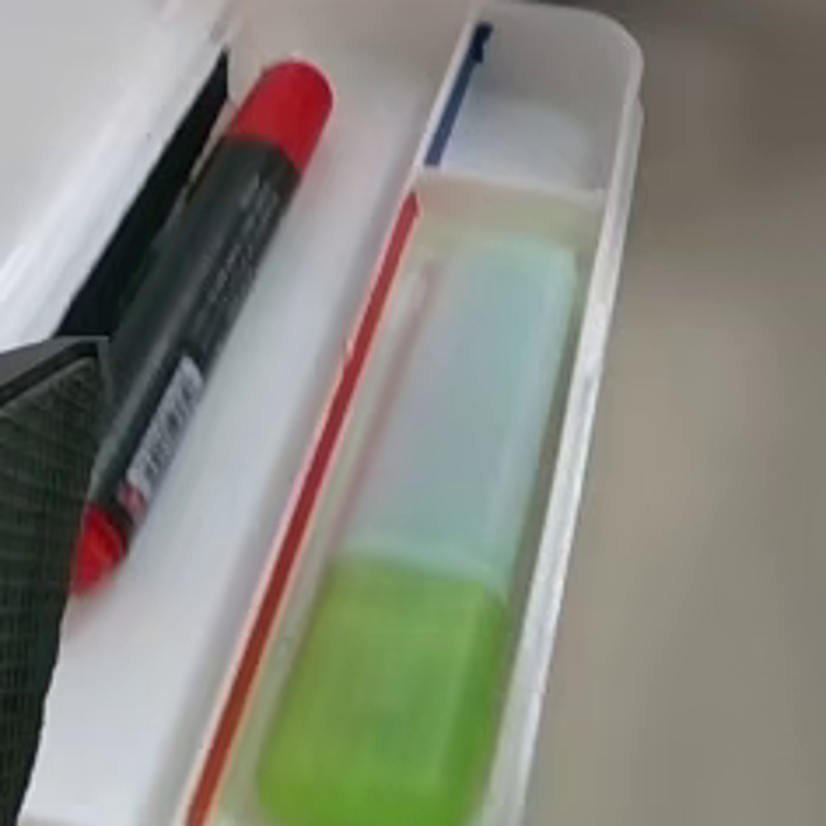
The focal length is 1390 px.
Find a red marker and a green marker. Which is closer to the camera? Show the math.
Red marker: pixel (197, 313), depth: about 23.1 cm
Green marker: pixel (421, 589), depth: about 20.0 cm
Compare the depths: 20.0 < 23.1
Closer: green marker
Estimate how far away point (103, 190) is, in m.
0.233
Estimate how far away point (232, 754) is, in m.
0.181
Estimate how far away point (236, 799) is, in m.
0.176
